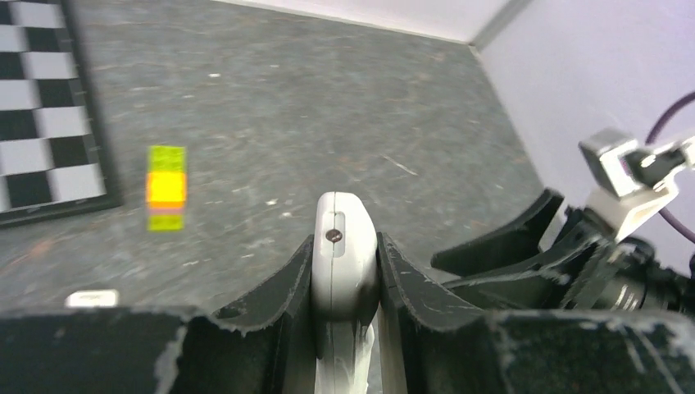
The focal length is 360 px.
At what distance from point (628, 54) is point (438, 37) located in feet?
1.209

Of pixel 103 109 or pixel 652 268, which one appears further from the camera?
pixel 103 109

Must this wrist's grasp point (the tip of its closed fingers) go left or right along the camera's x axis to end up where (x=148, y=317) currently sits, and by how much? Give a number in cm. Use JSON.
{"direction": "left", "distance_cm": 1.8}

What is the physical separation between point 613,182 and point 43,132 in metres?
0.499

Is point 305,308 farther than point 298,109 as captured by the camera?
No

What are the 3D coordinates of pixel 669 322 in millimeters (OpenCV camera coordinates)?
(31, 12, 34)

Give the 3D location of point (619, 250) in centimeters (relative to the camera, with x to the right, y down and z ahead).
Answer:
(16.7, 3.3, 22.1)

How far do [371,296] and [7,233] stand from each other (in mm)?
386

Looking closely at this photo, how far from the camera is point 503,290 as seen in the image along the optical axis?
25.3 centimetres

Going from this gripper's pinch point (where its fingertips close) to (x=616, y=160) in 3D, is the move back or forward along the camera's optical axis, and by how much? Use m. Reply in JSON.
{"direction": "forward", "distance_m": 0.081}

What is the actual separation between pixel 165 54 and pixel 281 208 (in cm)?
26.2

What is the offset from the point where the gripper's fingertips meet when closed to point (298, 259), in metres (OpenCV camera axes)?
(-0.015, 0.001, -0.037)

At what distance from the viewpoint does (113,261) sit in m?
0.350

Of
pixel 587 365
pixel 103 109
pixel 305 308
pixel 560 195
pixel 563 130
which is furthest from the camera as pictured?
pixel 563 130

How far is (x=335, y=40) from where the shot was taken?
64.3 cm

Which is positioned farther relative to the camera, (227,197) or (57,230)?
(227,197)

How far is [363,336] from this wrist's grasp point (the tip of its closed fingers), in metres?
0.042

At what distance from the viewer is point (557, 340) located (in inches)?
1.28

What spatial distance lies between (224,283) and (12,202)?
202 millimetres

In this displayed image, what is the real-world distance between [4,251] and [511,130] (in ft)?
2.768

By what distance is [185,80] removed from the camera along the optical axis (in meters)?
0.470

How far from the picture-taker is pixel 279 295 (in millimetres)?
85

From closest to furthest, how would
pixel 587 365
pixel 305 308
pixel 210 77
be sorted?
pixel 587 365, pixel 305 308, pixel 210 77

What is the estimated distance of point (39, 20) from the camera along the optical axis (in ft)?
1.295

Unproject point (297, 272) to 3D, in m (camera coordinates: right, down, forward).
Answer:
(-0.016, 0.021, 0.101)

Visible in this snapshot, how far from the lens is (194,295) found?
0.371 meters

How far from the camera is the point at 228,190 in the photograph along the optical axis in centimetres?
43.4
